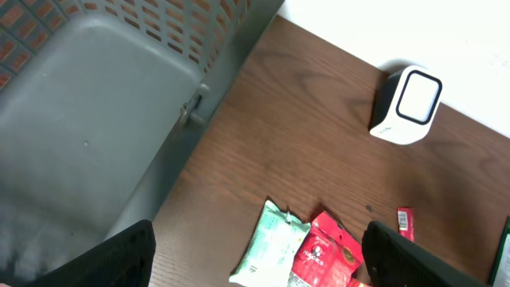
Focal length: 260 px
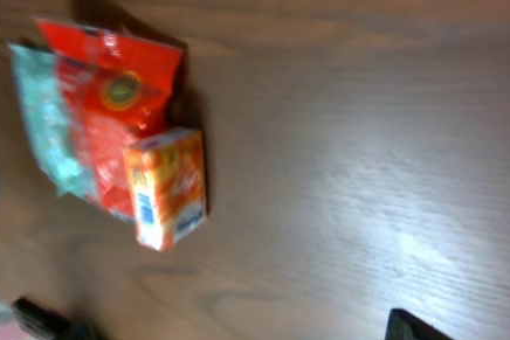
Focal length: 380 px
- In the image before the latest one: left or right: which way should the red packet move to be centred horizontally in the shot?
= left
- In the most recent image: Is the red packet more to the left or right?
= left
